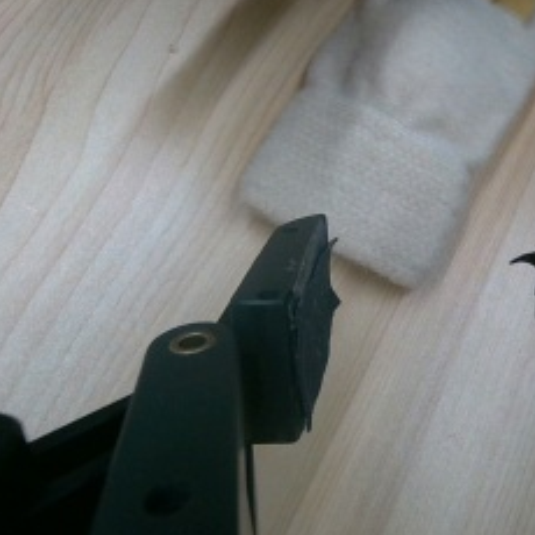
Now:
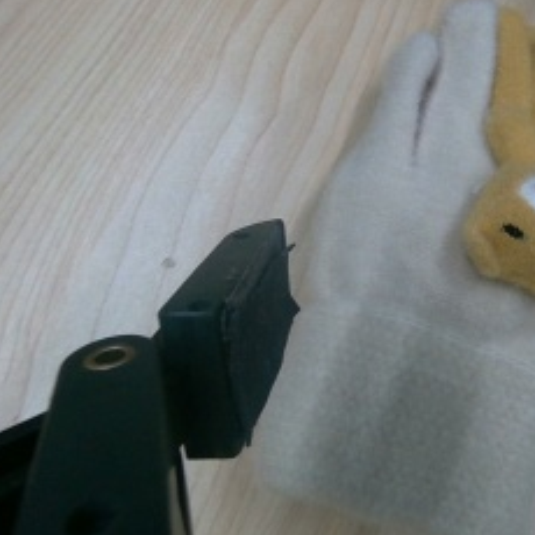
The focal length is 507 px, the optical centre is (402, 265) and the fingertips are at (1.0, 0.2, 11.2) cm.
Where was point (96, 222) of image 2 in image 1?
[110, 9]
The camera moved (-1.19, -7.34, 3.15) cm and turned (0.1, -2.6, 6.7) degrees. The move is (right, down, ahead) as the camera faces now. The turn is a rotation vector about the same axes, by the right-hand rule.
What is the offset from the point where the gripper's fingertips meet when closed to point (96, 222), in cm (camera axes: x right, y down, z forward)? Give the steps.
Same point in image 1: (110, 9)
Lens distortion: small
With the camera's turn undone = (110, 9) rotated by (-0.1, 2.6, -6.7) degrees = (113, 50)
Disparity in y = 50 − 222 = -172 px
Pixels from centre = 50 − 265 = -215 px
Depth = (focal length × move down − pixels from centre × move ahead) / disparity = (507 × (-7.34) − (-215) × 3.15) / (-172) = (-3721.38 − (-677.25)) / (-172) = -3044.13 / (-172) = 17.7 cm
Right of the camera = (x − centre x) × depth / focal length = (96 − 402) × 17.7 / 507 = -10.7 cm
Down from the camera = (y − centre y) × depth / focal length = (222 − 265) × 17.7 / 507 = -1.5 cm
Offset = (right, down, depth) − fingertips = (-10.7, -1.5, 17.7) − (1.0, 0.2, 11.2) = (-11.7, -1.7, 6.5) cm
Between the fingers? no
